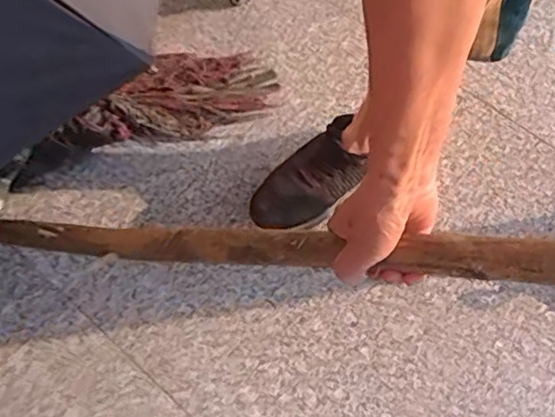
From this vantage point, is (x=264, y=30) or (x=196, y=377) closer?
(x=196, y=377)

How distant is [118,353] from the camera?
847mm

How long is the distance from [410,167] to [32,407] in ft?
2.15

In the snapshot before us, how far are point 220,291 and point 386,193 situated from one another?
469 mm

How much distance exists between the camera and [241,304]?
0.83 m

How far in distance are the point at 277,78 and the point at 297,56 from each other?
0.05 meters

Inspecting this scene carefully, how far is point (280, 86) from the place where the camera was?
3.186ft

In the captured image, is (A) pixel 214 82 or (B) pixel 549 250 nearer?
(B) pixel 549 250

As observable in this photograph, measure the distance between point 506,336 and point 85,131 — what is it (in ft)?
2.17

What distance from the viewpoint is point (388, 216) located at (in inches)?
16.88

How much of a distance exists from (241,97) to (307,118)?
0.369 ft

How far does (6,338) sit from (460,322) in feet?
1.98

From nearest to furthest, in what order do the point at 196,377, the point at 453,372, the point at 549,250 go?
the point at 549,250 → the point at 453,372 → the point at 196,377

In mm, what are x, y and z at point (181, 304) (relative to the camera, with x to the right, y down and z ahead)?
(-121, 128, 853)

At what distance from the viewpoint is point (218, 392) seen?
79.4 centimetres

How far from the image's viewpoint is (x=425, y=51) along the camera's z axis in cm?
34.3

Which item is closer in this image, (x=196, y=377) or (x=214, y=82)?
(x=196, y=377)

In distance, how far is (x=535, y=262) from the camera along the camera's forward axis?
1.310ft

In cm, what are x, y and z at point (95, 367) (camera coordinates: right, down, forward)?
(-22.6, 20.6, 84.6)

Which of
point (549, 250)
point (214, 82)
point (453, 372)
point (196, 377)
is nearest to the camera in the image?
point (549, 250)

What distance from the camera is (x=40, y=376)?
86.2 centimetres

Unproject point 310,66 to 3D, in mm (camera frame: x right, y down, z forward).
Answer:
(59, -225, 975)

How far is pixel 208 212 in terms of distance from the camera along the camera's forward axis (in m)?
0.91
